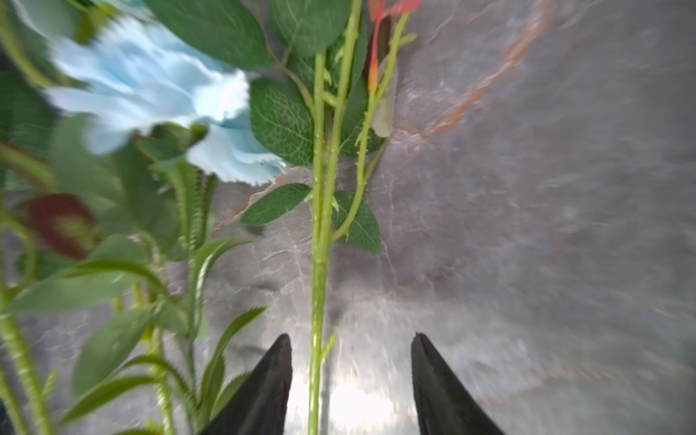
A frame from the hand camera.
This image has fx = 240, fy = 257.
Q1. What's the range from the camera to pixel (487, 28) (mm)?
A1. The distance from the camera to pixel (487, 28) is 103 millimeters.

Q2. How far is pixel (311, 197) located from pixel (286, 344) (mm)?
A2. The 3D distance between pixel (311, 197) and pixel (286, 344) comes to 56 millimeters.

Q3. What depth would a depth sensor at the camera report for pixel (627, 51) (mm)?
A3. The distance between the lens and pixel (627, 51) is 94 millimeters.

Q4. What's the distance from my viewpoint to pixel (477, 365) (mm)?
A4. In this image, the depth of pixel (477, 365) is roughly 108 millimeters.

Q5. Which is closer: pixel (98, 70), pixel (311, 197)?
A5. Between pixel (311, 197) and pixel (98, 70), the nearer to the camera turns out to be pixel (98, 70).

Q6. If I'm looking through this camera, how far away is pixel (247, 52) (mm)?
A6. Along the camera's viewing axis, pixel (247, 52) is 80 millimeters out.

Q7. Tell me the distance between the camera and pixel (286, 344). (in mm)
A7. From where the picture was taken, pixel (286, 344) is about 89 millimeters away.

